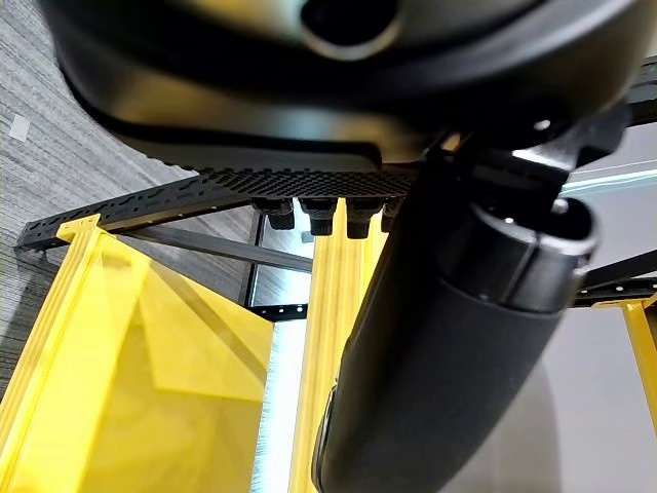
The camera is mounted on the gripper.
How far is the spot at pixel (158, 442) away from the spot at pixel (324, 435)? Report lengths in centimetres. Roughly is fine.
About 51 cm.
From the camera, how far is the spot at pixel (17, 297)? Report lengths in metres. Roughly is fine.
Its depth is about 0.47 m.
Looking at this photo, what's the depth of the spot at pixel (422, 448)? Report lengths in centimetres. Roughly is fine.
About 7 cm.
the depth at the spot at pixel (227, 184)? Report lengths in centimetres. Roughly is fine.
About 9 cm.
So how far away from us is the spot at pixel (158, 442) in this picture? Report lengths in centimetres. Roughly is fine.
It's 46 cm away.
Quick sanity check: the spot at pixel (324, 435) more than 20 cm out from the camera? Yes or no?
No.
